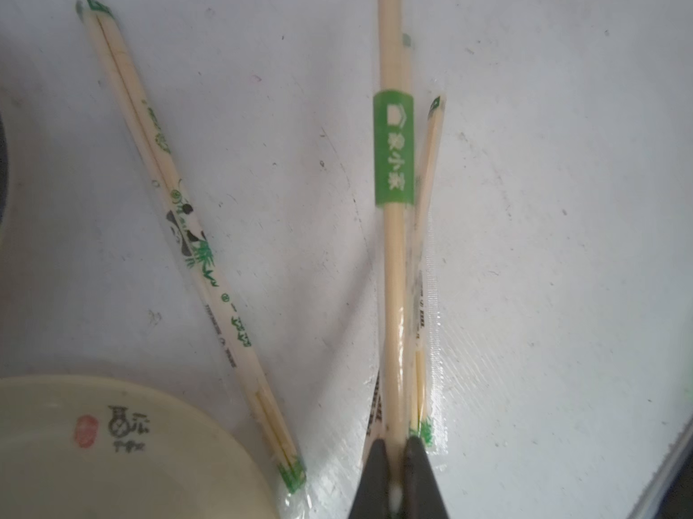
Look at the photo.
The camera is separated from the point at x=212, y=36 by 15.4 centimeters.
Of the wrapped chopsticks at x=185, y=231 and the point at x=633, y=116, the more remote from the camera is the point at x=633, y=116.
Seen from the camera, the point at x=464, y=394 lies at a depth of 15.1 centimeters.
The point at x=513, y=174 sits 17.8 centimeters from the camera.
Measured point to point, the point at x=281, y=374 and the wrapped chopsticks at x=185, y=231 are 7.0 centimeters apart.
